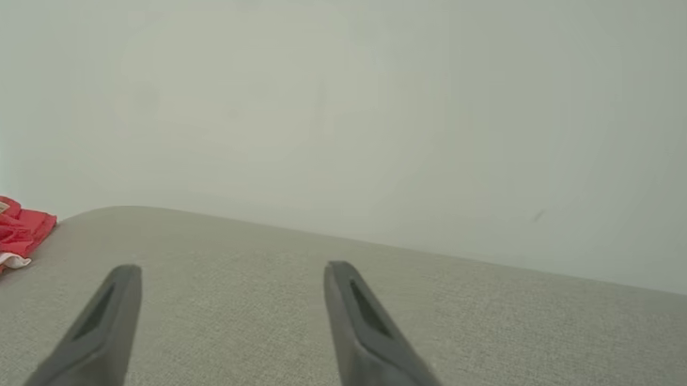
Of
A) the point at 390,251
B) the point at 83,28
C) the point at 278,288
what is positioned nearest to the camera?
the point at 278,288

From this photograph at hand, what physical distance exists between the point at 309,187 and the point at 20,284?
1.324 ft

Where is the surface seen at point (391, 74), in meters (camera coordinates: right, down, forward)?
(0.053, -0.140, 0.599)

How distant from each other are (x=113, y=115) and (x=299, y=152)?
0.39m

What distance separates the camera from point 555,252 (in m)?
0.58

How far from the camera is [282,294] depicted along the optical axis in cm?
36.5

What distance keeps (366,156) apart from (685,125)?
0.32m

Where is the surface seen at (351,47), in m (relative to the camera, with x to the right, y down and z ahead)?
(0.006, -0.178, 0.611)

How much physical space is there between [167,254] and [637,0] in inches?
19.76

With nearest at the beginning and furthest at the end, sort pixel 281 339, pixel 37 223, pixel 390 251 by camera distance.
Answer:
pixel 281 339, pixel 390 251, pixel 37 223

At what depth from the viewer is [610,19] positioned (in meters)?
0.51

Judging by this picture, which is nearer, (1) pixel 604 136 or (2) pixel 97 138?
(1) pixel 604 136

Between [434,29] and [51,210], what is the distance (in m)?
0.89

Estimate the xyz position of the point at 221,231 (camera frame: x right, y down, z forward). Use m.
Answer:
(-0.140, 0.042, 0.517)

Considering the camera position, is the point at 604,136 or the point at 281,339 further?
the point at 604,136

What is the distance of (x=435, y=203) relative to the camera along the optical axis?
2.028 feet

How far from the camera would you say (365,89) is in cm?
61.7

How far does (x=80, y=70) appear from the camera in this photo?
2.660 ft

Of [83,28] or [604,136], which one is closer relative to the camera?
[604,136]

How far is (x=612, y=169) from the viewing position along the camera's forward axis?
0.54 m

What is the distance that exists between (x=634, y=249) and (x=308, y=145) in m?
0.40

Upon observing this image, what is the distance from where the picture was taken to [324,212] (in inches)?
26.99

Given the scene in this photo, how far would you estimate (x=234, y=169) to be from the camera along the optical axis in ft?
2.40
